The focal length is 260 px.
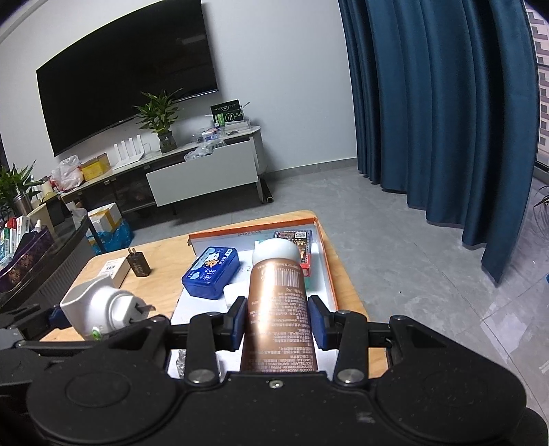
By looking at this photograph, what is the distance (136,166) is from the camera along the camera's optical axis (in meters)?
1.301

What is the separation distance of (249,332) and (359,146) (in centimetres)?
177.4

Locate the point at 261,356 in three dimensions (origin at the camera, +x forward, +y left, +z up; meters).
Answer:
(0.100, 0.006, -0.048)

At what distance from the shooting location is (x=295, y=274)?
0.460 ft

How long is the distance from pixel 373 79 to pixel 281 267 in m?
1.538

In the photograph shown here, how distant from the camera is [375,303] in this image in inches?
31.05

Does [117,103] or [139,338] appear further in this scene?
[117,103]

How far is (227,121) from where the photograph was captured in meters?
1.508

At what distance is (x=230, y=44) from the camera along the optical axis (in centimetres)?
129.4

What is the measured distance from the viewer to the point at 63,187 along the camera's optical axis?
125.9 centimetres

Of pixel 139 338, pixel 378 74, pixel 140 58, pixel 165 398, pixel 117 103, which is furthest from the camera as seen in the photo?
pixel 117 103

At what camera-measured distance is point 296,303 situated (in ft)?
0.407

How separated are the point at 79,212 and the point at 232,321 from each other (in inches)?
39.15

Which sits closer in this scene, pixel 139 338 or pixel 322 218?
pixel 139 338

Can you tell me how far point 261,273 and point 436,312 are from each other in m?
0.791

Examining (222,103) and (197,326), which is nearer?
(197,326)

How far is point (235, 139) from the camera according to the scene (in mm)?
1316

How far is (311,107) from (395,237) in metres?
1.088

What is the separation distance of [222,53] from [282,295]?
5.828ft

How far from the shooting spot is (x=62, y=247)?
20.83 inches

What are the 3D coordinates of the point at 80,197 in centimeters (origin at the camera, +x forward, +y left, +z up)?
(132.5, 129.6, 29.2)

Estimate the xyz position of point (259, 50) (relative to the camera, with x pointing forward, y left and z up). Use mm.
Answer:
(1337, 106, 1253)

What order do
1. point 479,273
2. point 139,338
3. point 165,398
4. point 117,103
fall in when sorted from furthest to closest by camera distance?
1. point 117,103
2. point 479,273
3. point 139,338
4. point 165,398
